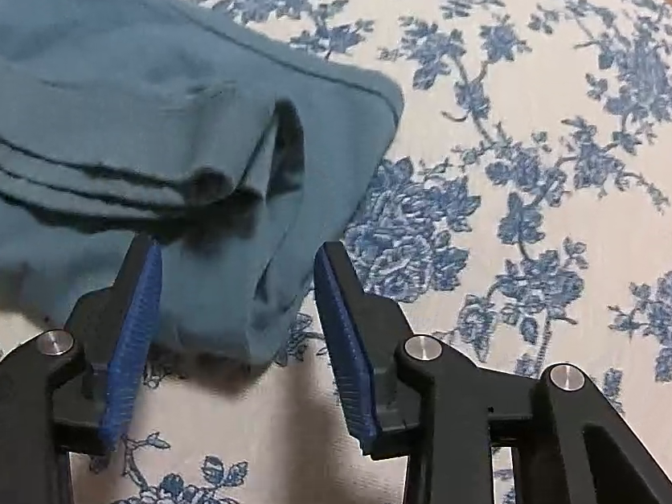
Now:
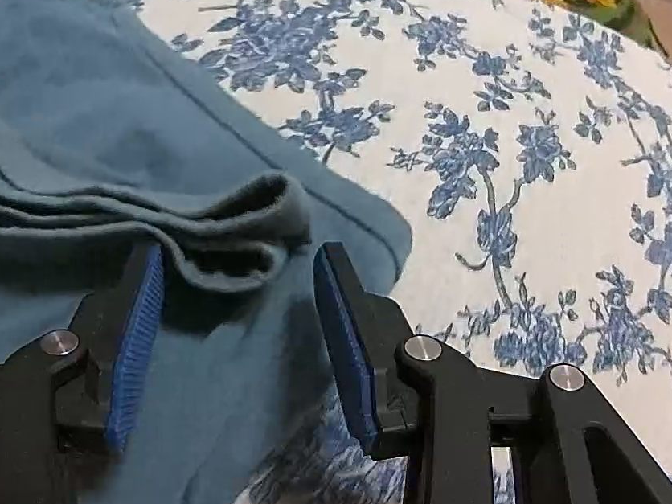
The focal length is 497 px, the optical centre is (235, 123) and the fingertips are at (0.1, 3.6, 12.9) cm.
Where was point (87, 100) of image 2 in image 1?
[129, 40]
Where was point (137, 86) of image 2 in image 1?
[166, 28]
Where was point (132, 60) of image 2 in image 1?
[158, 12]
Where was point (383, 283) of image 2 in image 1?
[386, 132]
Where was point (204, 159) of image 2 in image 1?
[229, 68]
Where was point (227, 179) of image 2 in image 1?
[249, 79]
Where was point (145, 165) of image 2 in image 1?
[187, 76]
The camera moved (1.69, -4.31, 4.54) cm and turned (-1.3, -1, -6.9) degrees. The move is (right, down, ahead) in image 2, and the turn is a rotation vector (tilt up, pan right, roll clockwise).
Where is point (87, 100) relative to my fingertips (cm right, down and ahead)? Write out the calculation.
Same point in image 1: (129, 40)
Lens distortion: small
Without the rotation = (129, 40) rotated by (1.3, 1, 6.9) degrees = (149, 17)
Shift in y = 17 − 100 = -83 px
Pixels from centre = 17 − 123 = -106 px
Depth = (focal length × move down − pixels from centre × move ahead) / shift = (497 × (-4.31) − (-106) × 4.54) / (-83) = (-2142.07 − (-481.24)) / (-83) = -1660.83 / (-83) = 20.0 cm
Right of the camera ≈ -6.2 cm
Down from the camera ≈ -0.9 cm
Offset = (right, down, depth) − fingertips = (-6.2, -0.9, 20.0) − (0.1, 3.6, 12.9) = (-6.3, -4.5, 7.1) cm
If I closed now, would that point be between the fingertips? no
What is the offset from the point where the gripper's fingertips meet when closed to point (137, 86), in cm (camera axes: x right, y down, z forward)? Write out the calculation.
Same point in image 1: (166, 28)
Lens distortion: small
Without the rotation = (166, 28) rotated by (1.3, 1, 6.9) degrees = (187, 9)
Shift in y = 9 − 86 = -77 px
Pixels from centre = 9 − 123 = -114 px
Depth = (focal length × move down − pixels from centre × move ahead) / shift = (497 × (-4.31) − (-114) × 4.54) / (-77) = (-2142.07 − (-517.56)) / (-77) = -1624.51 / (-77) = 21.1 cm
Right of the camera = (x − centre x) × depth / focal length = (137 − 235) × 21.1 / 497 = -4.2 cm
Down from the camera = (y − centre y) × depth / focal length = (86 − 123) × 21.1 / 497 = -1.6 cm
Offset = (right, down, depth) − fingertips = (-4.2, -1.6, 21.1) − (0.1, 3.6, 12.9) = (-4.3, -5.2, 8.2) cm
If I closed now, would that point be between the fingertips? no
